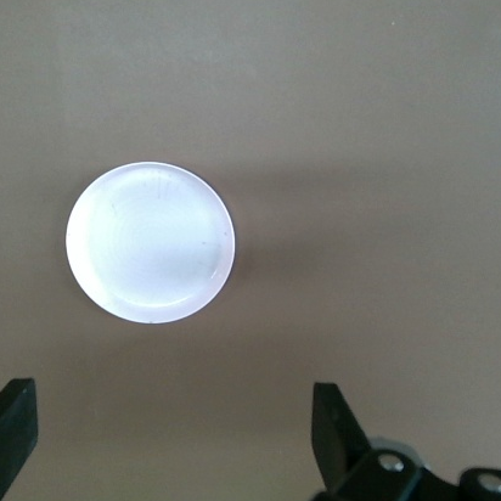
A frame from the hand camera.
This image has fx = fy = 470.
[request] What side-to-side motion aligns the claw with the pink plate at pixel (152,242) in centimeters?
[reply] Left 5.0 cm
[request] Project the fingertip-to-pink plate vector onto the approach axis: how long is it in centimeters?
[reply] 37.0 cm
